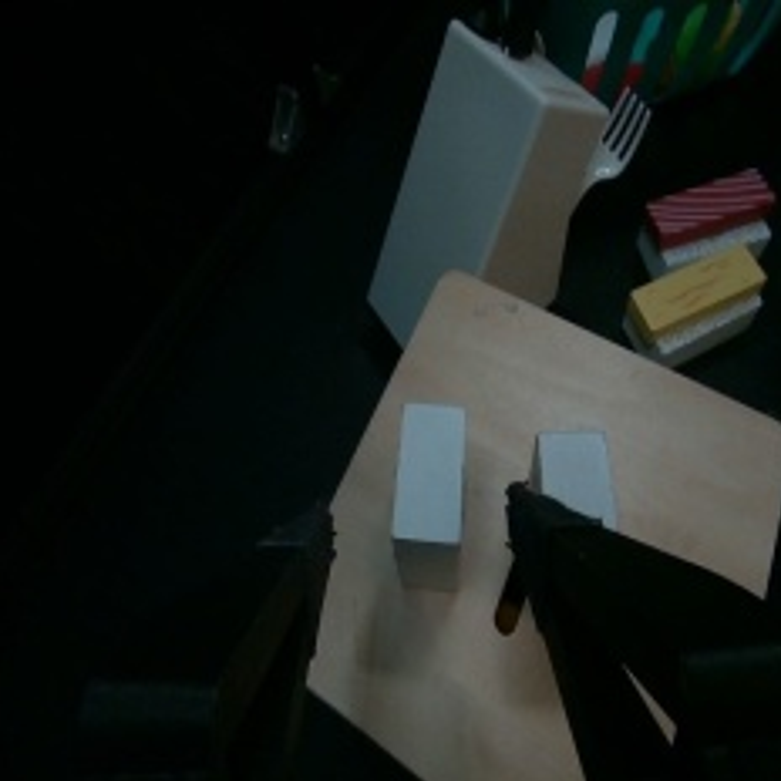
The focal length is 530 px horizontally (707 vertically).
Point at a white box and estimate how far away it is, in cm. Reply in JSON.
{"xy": [483, 186], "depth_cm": 25.5}
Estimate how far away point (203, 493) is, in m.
0.312
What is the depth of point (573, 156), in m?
0.260
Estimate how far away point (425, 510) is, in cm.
15.1
